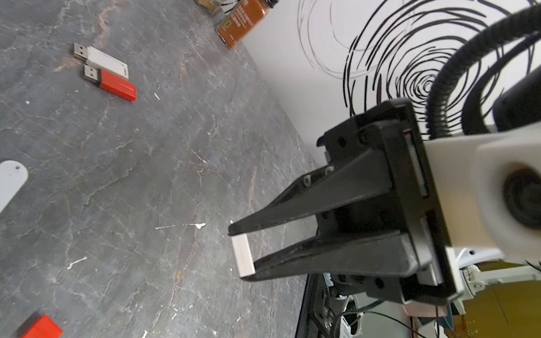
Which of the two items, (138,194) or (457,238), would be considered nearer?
(457,238)

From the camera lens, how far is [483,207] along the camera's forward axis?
0.11 metres

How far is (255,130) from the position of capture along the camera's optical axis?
51.0 centimetres

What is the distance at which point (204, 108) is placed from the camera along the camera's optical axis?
40.9cm

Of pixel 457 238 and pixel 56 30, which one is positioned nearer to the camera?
pixel 457 238

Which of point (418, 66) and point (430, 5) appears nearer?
point (430, 5)

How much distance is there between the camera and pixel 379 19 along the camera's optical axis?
62.2cm

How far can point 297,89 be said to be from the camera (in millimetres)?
700

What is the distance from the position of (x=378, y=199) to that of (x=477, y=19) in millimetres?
577

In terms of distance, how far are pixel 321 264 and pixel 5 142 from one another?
0.22 metres

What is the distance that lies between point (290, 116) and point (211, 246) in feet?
1.56

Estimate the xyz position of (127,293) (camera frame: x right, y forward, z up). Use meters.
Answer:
(-0.113, 0.207, -0.092)

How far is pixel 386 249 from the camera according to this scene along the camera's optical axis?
145 millimetres

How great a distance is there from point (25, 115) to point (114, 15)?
18.6cm

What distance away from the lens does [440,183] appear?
0.16m

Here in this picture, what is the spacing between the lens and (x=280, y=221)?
14.1cm

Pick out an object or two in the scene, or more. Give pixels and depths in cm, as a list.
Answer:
- spice jar [247,13]: 51.8 cm
- uncapped white drive [106,59]: 28.4 cm
- red cap [42,335]: 14.5 cm

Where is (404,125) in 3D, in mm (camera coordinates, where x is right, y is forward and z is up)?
(65, 163, 19)
